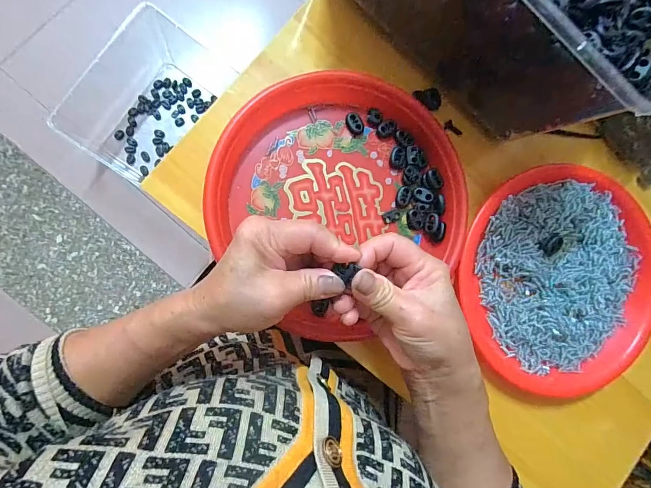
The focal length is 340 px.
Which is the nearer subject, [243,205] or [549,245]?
[243,205]

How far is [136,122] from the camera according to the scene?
788mm

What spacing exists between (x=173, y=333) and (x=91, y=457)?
8.4cm

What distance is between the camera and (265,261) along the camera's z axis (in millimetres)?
218

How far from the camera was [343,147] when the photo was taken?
1.112ft

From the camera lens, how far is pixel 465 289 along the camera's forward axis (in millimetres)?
337

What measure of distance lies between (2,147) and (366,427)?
0.96 meters

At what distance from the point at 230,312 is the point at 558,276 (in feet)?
1.10

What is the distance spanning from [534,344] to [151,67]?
90.3 cm

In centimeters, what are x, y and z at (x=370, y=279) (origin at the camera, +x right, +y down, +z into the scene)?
(3.0, 2.4, 23.3)

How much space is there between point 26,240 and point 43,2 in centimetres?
108.2

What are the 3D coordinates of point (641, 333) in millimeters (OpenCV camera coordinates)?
(338, 97, 377)

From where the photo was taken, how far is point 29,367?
0.22 metres

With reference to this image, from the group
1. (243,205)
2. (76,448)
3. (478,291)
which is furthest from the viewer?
(478,291)

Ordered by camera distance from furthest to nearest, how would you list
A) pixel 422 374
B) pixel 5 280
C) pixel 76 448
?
pixel 5 280, pixel 422 374, pixel 76 448

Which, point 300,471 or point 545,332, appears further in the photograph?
point 545,332

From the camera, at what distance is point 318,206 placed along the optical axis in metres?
0.33

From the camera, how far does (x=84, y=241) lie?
2.467 ft

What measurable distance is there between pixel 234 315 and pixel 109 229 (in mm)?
699

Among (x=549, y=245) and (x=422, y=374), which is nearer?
(x=422, y=374)

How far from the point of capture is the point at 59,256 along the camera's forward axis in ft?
2.43

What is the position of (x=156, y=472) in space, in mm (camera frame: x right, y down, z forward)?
(-81, 109, 157)

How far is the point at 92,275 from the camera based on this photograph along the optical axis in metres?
0.75
